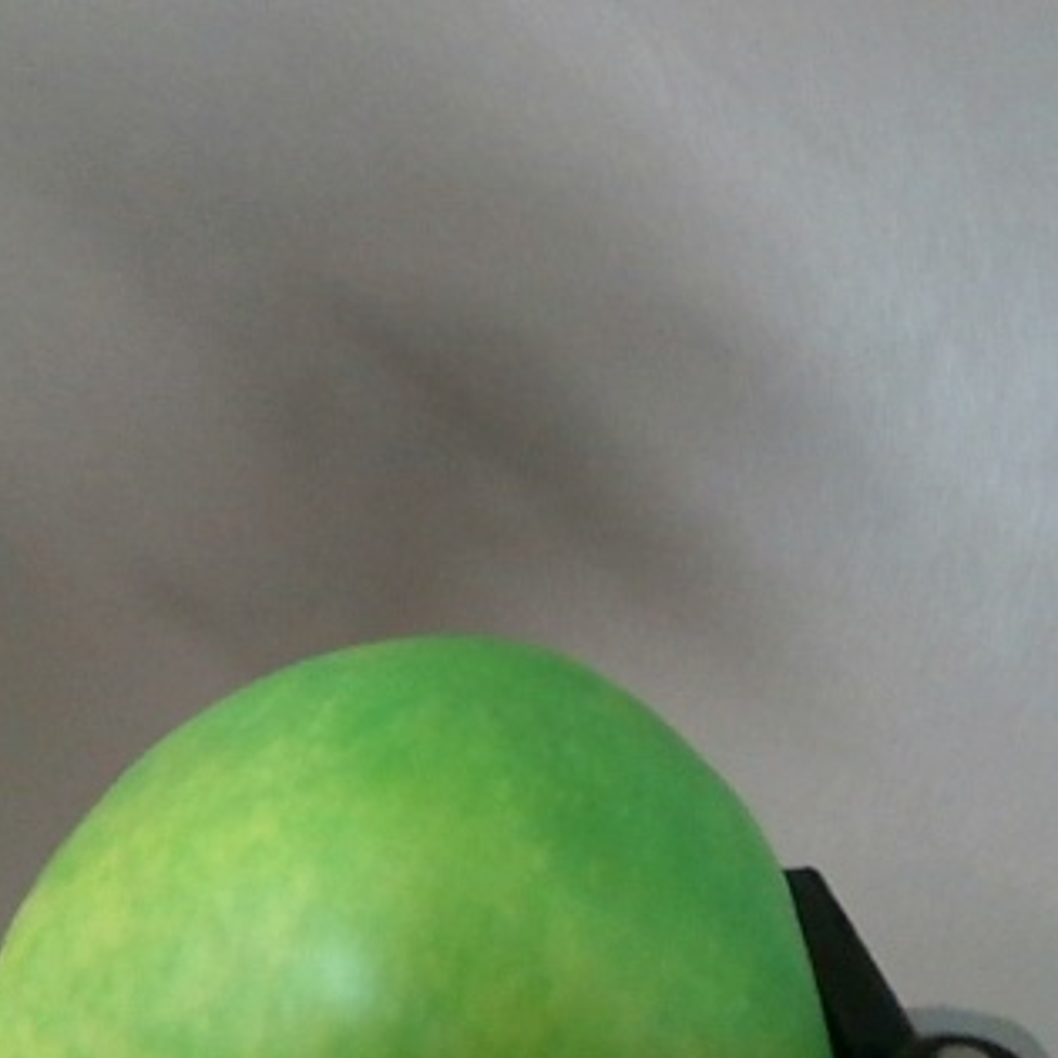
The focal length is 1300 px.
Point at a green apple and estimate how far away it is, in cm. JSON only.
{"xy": [421, 948], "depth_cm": 9.7}
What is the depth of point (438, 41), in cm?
27.6
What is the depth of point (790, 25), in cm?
26.5
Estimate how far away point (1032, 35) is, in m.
0.259
